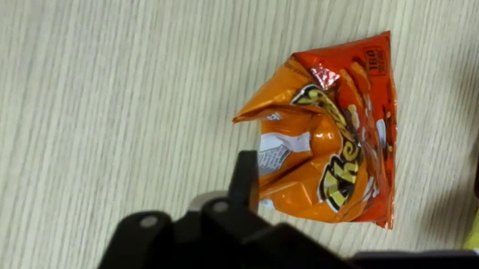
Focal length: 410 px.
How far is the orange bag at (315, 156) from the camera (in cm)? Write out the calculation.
Actual size ≈ 8.7 cm
Edge pixels: (312, 50), (318, 221)
Apparent size = √((318 - 312)² + (221 - 50)²) = 171 px
Distance = focal length · actual size / apparent size = 410 · 8.7 / 171 = 20.9 cm
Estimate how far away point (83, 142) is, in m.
0.247
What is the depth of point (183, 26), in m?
0.244
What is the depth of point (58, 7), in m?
0.239
